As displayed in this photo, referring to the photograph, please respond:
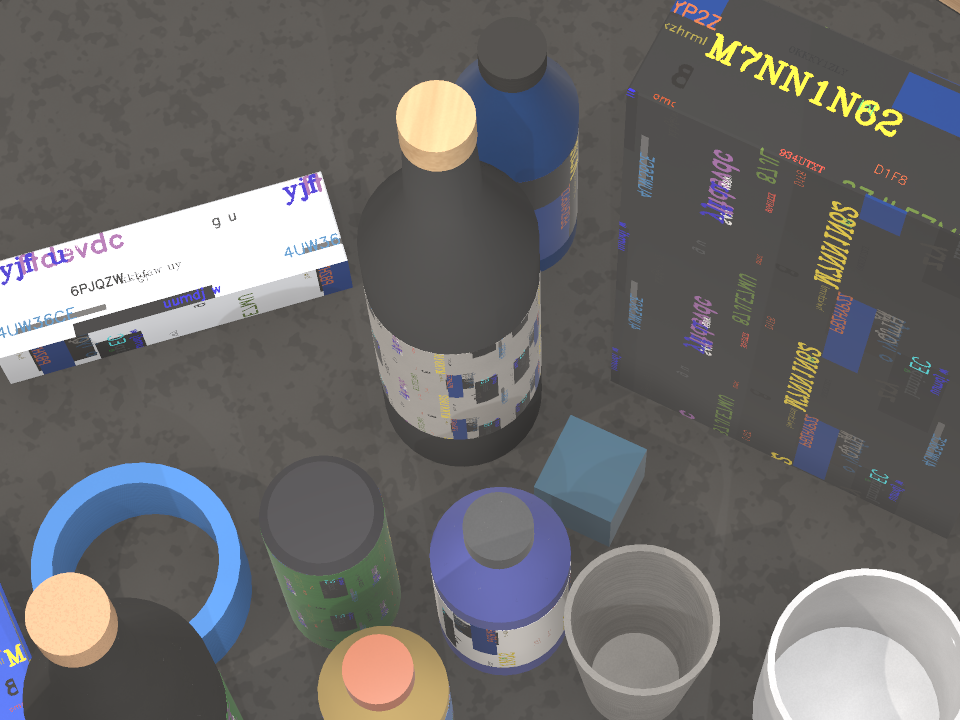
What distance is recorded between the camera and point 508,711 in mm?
1198

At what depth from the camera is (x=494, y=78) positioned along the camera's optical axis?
3.645 ft

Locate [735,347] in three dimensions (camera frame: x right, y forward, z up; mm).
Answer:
(112, 1136, 5)

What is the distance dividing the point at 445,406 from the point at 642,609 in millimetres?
129

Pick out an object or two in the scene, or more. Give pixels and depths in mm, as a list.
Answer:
- cup (640,630): 1202 mm
- cube (591,479): 1195 mm

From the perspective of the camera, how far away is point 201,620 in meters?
1.17

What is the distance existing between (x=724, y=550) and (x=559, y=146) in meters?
0.21

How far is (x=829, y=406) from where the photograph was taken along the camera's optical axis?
114.4cm

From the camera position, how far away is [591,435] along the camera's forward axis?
120.3 centimetres

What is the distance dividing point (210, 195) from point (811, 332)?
353 millimetres

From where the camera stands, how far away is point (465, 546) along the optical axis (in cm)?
109.9

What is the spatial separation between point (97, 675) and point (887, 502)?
435 millimetres

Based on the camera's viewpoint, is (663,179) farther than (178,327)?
No

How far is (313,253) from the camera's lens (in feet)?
4.08

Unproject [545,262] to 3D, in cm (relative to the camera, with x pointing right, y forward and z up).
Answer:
(3.2, 126.7, 4.8)

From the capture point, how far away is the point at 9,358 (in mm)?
1233

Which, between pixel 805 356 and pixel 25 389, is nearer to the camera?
pixel 805 356

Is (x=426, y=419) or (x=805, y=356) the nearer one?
(x=805, y=356)
